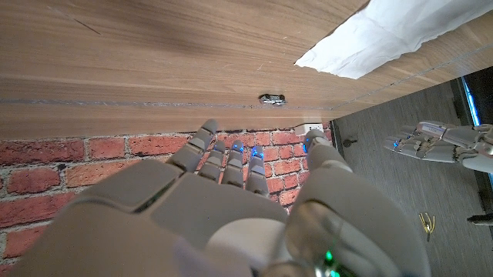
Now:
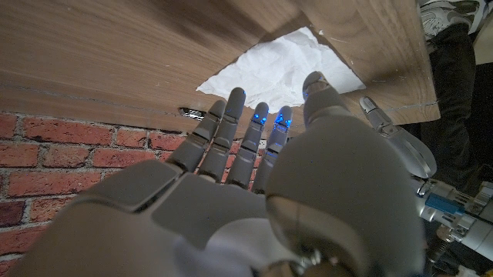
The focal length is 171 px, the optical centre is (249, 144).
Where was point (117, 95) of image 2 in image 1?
[214, 92]
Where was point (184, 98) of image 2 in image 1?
[273, 81]
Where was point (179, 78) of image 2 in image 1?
[286, 51]
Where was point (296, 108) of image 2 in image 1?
[387, 64]
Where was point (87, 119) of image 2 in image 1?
[171, 131]
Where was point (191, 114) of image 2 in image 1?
[272, 99]
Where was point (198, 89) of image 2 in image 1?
[296, 63]
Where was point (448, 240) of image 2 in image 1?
out of view
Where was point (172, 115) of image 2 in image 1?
[249, 107]
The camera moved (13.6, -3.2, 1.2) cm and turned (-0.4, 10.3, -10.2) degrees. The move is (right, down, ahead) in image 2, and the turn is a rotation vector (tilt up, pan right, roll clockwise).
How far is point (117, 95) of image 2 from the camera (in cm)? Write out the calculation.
In image 1: (214, 92)
Lens distortion: small
Corrected for the turn = (214, 92) rotated by (0.4, -10.3, 10.2) degrees = (191, 80)
Parallax in x = 191 - 117 = 74 px
Pixels from centre = 191 - 249 = -58 px
Depth = (focal length * move right - pixels from centre * move ahead) / parallax = (171 * 13.6 - (-58) * 1.2) / 74 = (2325.6 - (-69.6)) / 74 = 2395.2 / 74 = 32.4 cm
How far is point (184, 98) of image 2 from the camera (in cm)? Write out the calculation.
In image 1: (273, 81)
Lens distortion: small
Corrected for the turn = (273, 81) rotated by (0.4, -10.3, 10.2) degrees = (253, 83)
Parallax in x = 253 - 184 = 69 px
Pixels from centre = 253 - 249 = 4 px
Depth = (focal length * move right - pixels from centre * move ahead) / parallax = (171 * 13.6 - 4 * 1.2) / 69 = (2325.6 - 4.8) / 69 = 2320.8 / 69 = 33.6 cm
